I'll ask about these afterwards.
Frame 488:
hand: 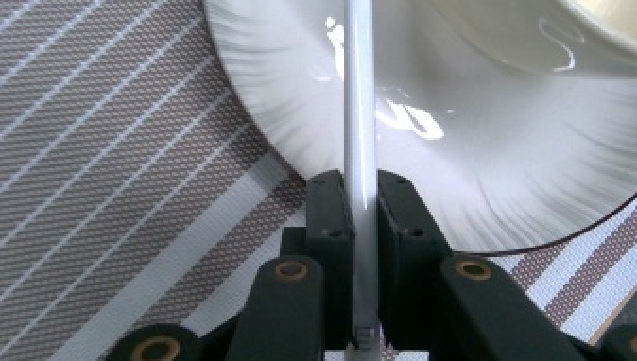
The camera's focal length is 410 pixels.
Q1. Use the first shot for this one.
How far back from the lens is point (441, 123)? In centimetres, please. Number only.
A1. 15.2

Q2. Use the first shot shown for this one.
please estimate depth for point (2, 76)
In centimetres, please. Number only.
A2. 13.2

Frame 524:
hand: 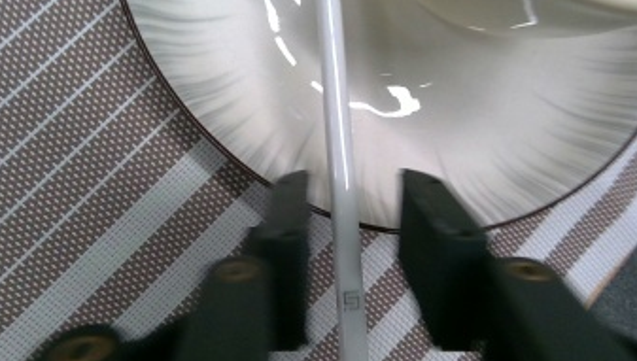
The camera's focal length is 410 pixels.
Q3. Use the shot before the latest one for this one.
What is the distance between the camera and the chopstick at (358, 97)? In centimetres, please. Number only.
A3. 9.8

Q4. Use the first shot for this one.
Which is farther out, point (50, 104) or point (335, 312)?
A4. point (50, 104)

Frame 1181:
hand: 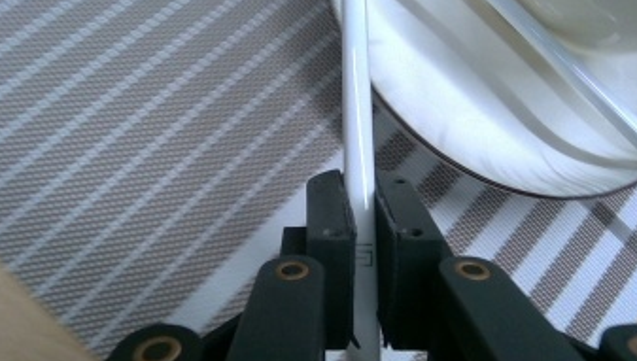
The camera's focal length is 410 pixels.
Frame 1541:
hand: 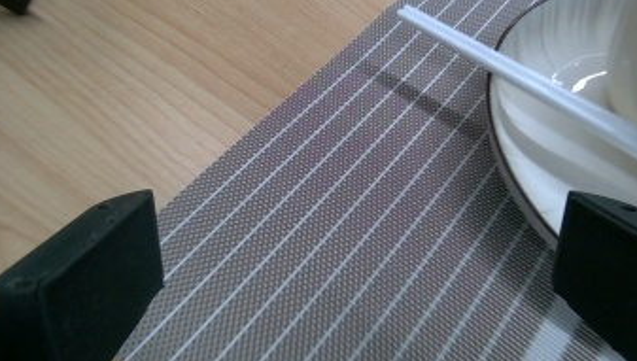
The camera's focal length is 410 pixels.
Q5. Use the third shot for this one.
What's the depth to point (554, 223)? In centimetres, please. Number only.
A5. 18.4

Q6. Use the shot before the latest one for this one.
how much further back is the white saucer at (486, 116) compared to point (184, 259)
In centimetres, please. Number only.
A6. 2.7

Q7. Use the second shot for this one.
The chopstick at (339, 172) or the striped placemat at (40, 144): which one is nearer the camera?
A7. chopstick

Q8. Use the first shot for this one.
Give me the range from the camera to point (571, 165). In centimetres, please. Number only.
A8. 15.4

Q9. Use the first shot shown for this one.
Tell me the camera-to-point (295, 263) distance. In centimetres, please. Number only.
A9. 7.4

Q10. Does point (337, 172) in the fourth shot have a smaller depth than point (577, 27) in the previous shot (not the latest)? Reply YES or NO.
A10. NO

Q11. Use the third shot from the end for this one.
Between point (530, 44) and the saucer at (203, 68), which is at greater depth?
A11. point (530, 44)

